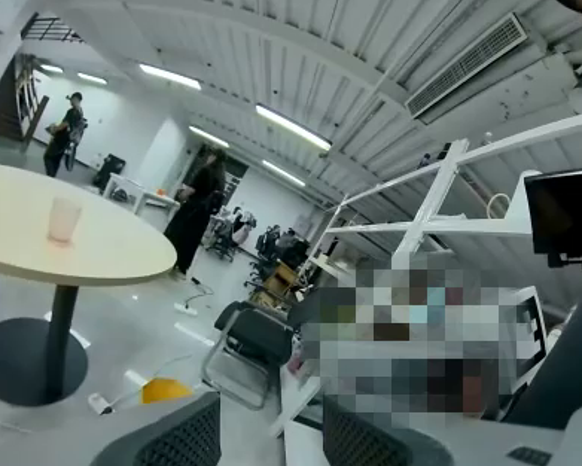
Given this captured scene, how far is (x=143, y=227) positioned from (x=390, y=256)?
213.6 centimetres

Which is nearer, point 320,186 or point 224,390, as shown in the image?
point 224,390

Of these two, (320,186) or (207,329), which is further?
(320,186)

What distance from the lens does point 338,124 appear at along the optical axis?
3364mm

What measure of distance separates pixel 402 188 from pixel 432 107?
83.2 centimetres

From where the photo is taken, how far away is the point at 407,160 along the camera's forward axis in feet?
10.461

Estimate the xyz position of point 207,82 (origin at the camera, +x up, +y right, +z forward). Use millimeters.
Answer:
(2905, -1480, 3855)

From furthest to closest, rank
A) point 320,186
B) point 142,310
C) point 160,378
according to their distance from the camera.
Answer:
point 320,186 > point 142,310 > point 160,378

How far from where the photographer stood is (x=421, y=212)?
1.139 m

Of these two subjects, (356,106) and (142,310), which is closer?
(142,310)

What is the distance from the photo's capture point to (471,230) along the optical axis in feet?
2.425

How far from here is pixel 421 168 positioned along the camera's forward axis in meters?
1.400

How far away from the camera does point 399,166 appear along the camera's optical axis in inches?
136.04

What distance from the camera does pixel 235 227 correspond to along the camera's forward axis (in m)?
4.879

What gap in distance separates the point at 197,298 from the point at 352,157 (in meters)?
3.515

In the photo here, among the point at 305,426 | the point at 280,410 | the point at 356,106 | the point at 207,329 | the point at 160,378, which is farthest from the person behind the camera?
the point at 356,106

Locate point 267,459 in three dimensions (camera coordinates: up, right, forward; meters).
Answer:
(-1.190, -0.104, 0.814)

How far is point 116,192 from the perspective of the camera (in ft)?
15.392

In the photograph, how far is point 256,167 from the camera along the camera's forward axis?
18.379ft

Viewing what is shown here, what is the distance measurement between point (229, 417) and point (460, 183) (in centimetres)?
195.8

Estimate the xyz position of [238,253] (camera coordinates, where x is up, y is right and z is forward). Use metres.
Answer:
(-0.502, -1.305, 5.538)

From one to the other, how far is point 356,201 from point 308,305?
172.9 centimetres

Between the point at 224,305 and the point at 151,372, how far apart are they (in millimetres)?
1561
